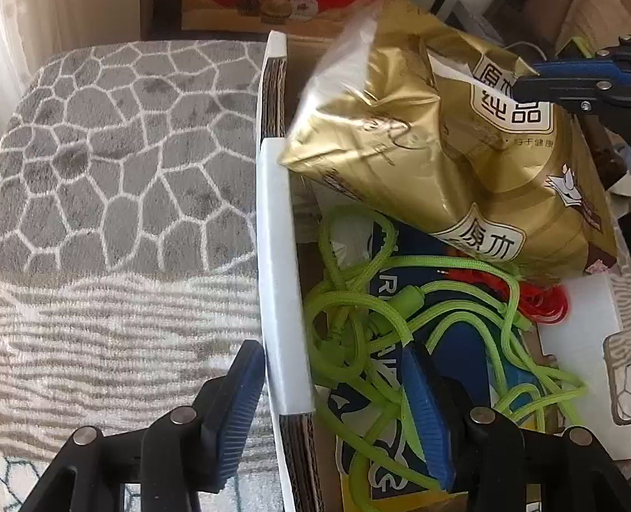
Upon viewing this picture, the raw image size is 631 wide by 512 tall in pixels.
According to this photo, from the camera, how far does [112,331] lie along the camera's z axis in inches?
5.35

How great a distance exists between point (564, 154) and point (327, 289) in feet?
0.393

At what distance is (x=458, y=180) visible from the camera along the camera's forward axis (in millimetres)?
106

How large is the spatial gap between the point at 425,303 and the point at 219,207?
114 mm

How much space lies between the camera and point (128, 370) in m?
0.131

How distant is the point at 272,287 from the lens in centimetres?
9.8

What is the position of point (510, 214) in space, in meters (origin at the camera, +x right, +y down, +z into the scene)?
(0.073, -0.016, 0.114)

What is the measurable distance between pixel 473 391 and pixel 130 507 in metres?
0.174

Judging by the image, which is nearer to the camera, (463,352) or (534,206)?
(534,206)

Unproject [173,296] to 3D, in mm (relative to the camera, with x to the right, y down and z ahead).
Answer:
(-66, 18, 150)

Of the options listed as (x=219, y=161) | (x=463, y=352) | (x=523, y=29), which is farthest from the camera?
(x=523, y=29)

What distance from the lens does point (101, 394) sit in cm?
12.3

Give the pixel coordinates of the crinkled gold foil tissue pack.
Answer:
(453,148)

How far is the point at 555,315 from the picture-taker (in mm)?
163

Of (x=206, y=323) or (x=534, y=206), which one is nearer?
(x=534, y=206)

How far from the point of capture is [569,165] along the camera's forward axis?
0.382 feet

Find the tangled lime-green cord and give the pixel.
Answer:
(392,304)

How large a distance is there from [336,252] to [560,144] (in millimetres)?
114

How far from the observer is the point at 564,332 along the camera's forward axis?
16.6cm
